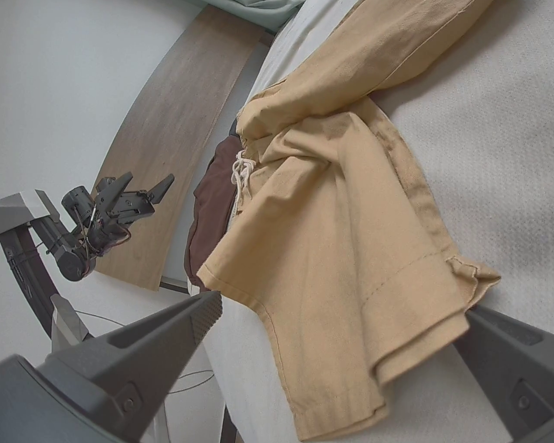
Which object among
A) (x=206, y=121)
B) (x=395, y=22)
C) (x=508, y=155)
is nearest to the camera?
(x=508, y=155)

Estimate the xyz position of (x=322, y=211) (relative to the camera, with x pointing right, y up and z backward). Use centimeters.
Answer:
(3.8, 0.8, -18.9)

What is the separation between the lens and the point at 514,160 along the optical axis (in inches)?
2.37

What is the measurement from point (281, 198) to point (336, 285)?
9.5cm

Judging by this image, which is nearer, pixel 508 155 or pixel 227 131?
pixel 508 155

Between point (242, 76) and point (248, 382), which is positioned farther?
point (242, 76)

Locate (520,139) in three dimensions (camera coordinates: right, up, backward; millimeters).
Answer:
(104, 31, -57)

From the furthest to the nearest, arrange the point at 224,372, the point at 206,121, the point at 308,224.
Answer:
the point at 206,121 > the point at 224,372 > the point at 308,224

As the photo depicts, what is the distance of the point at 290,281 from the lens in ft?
0.680

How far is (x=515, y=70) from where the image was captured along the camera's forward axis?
5.5 cm

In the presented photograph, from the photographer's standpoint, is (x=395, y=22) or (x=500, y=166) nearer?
(x=500, y=166)

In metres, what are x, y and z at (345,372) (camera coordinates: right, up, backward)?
(0.036, -0.092, -0.121)

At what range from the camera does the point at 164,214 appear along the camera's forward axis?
930mm

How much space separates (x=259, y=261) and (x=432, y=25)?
0.771 feet

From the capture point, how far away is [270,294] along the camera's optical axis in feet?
0.746

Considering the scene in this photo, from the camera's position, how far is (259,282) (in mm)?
226

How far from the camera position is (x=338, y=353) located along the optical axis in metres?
0.131

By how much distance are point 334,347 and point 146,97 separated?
1179 mm

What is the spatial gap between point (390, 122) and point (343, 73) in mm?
58

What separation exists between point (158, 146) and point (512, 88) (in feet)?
3.622

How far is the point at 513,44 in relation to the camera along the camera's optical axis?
5.2cm

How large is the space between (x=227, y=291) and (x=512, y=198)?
0.728 feet

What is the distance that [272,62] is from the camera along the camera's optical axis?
0.758 m
